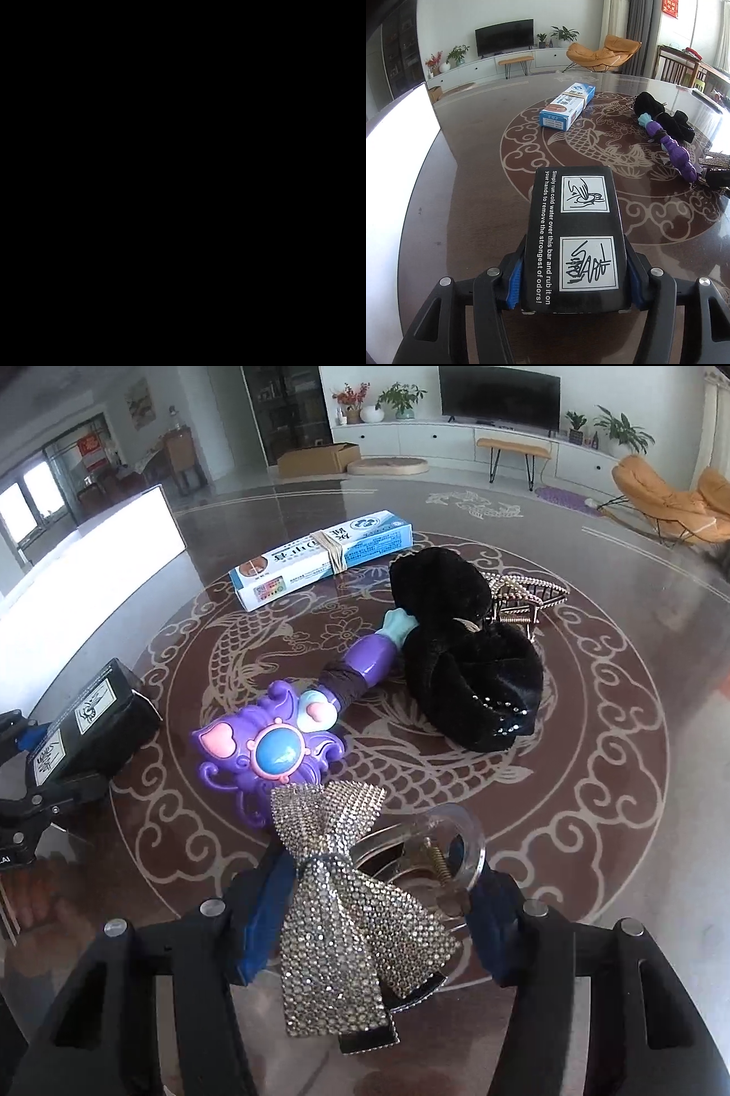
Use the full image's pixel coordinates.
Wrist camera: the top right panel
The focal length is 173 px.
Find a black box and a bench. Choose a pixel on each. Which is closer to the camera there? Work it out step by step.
Black box: at (578, 238), depth ≈ 9.5 cm
Bench: at (515, 61), depth ≈ 171.2 cm
Compare the depths: 9.5 < 171.2
Closer: black box
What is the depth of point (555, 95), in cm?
29.9
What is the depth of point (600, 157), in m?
0.190
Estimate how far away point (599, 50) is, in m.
1.652
